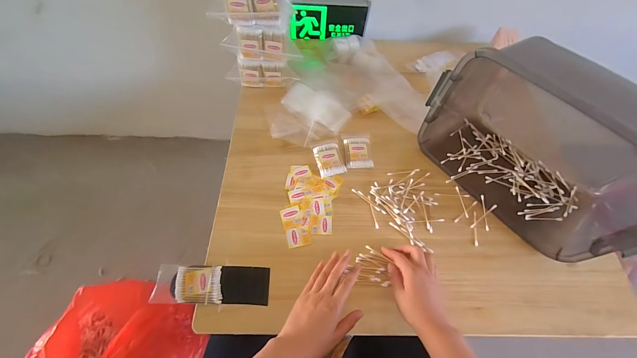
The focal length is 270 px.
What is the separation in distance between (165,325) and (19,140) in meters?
0.947

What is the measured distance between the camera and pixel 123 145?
45.13 inches

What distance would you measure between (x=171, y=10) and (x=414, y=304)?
162.5 centimetres

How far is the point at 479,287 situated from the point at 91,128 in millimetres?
1744

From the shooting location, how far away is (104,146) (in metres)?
1.111

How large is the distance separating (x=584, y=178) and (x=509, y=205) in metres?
0.192

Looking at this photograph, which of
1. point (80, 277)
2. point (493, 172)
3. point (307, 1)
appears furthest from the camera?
point (80, 277)

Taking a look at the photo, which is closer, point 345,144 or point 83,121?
point 345,144

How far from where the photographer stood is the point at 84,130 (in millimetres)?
1356

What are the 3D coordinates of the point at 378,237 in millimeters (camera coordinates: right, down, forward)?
(116, 113, 531)

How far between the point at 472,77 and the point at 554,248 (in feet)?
1.330

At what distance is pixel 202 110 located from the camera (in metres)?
1.576

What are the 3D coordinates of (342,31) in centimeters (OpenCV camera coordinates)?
(7.2, -43.4, 80.5)

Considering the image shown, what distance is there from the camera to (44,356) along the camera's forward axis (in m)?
0.608

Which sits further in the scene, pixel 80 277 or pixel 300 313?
pixel 80 277

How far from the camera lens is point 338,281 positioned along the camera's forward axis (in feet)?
1.449

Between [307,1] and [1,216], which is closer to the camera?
[307,1]

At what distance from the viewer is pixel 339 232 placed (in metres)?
0.538

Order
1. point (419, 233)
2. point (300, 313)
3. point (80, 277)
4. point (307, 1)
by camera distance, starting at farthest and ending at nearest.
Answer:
point (80, 277) > point (307, 1) > point (419, 233) > point (300, 313)

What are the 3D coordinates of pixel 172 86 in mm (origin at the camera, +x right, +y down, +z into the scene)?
(-784, -499, 1475)

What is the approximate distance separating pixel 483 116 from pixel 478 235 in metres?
0.317

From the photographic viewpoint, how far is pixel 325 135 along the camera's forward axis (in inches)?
25.25

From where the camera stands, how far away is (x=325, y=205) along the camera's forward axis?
56.2 cm
